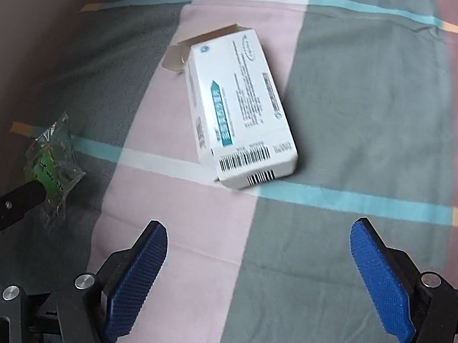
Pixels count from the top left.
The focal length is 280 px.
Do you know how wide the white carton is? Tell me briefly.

Something like 8 cm.

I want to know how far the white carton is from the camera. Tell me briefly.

Maybe 21 cm.

